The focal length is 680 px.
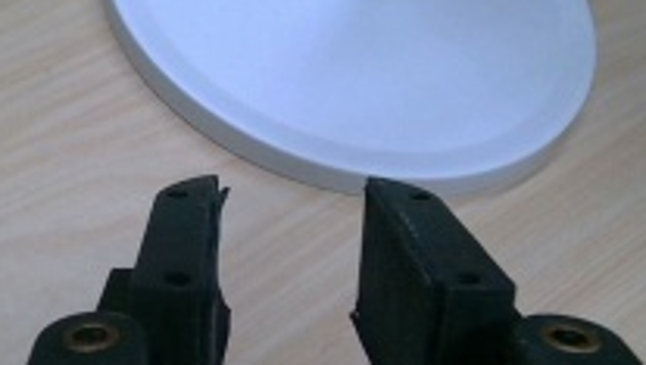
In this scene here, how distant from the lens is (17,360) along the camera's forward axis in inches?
7.01

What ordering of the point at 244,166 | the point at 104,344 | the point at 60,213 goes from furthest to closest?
the point at 244,166 > the point at 60,213 > the point at 104,344

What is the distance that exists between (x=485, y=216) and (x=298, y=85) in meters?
0.08

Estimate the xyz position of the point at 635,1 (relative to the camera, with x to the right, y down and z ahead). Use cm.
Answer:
(14.8, -8.6, 35.2)

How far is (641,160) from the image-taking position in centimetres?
29.1

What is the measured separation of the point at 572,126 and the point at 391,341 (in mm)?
219

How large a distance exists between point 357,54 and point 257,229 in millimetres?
84

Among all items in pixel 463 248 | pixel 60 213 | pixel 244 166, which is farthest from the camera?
pixel 244 166

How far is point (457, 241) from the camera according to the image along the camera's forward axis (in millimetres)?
93

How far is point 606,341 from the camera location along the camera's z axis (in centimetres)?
7.8

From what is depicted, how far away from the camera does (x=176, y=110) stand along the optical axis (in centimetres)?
23.9

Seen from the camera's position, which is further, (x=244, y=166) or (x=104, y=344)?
(x=244, y=166)

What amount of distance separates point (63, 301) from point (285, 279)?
0.226 feet

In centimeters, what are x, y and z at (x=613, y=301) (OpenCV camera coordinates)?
(10.1, 4.2, 24.7)

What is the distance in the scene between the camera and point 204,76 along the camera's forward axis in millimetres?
239

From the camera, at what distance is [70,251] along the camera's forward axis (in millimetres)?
200

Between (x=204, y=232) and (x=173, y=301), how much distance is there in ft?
0.06

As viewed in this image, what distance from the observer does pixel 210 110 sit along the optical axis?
0.23 meters

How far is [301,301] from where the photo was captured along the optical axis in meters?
0.21

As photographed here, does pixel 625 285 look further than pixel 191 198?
Yes

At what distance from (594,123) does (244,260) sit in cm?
16.5

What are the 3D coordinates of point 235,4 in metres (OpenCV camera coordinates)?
(-0.034, -0.068, 0.263)
